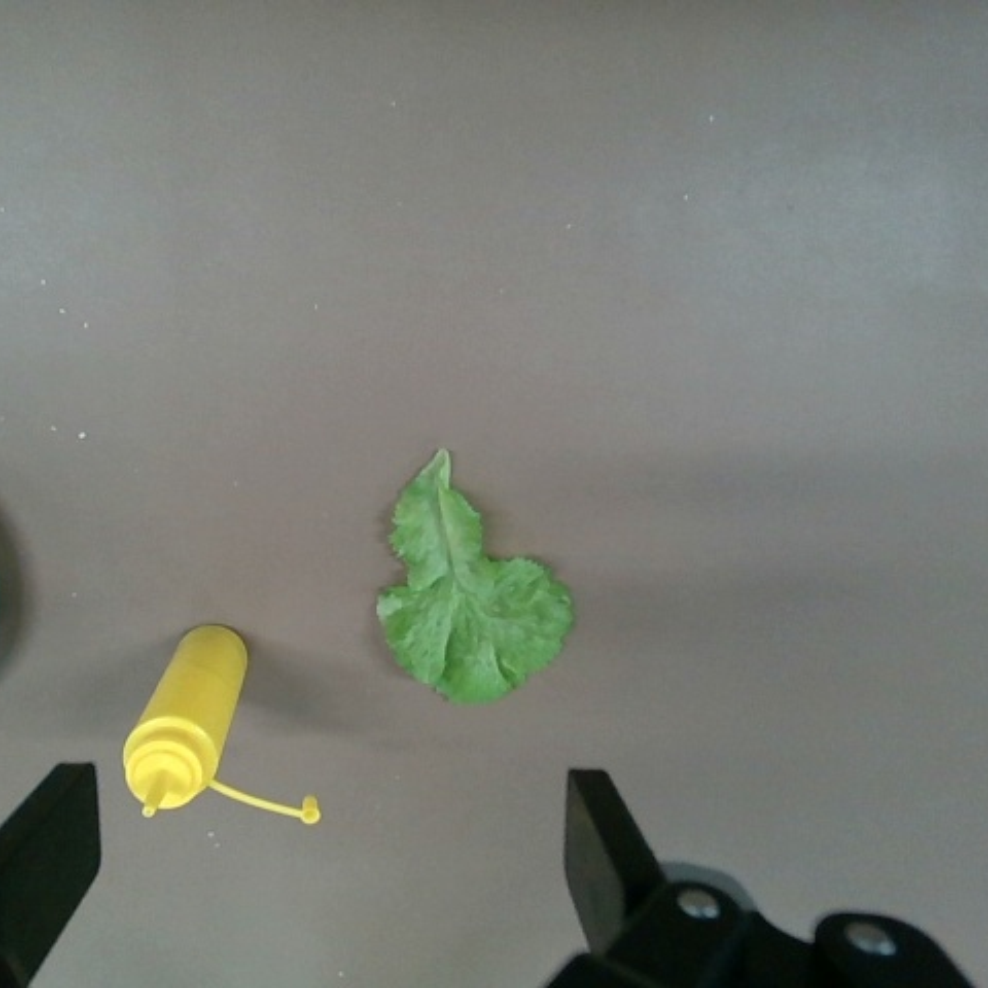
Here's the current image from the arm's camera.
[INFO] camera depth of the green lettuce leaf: 0.53 meters
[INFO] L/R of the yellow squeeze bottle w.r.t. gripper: Left
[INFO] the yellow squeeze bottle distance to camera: 0.38 meters
